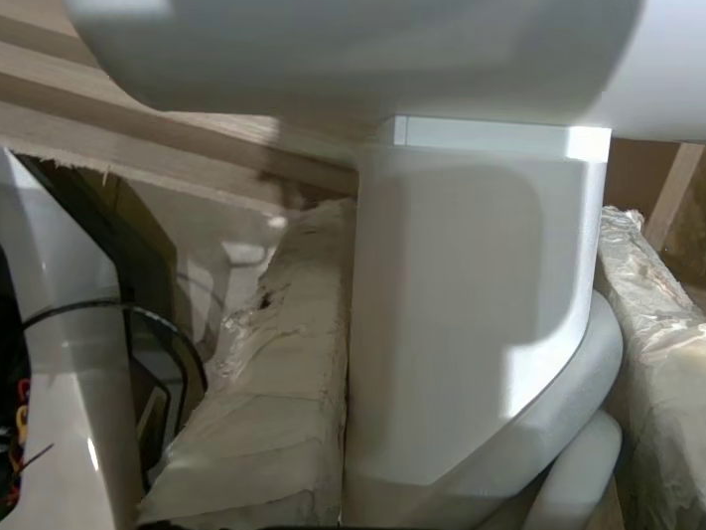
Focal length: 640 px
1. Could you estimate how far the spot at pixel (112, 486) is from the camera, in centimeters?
About 66.3 cm
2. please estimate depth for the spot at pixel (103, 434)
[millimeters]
About 645 mm
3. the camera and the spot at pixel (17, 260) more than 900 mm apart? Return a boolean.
False
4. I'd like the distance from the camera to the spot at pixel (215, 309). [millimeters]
About 846 mm
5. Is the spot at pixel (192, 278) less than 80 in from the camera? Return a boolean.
True
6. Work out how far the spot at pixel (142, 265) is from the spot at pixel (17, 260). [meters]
About 0.126 m
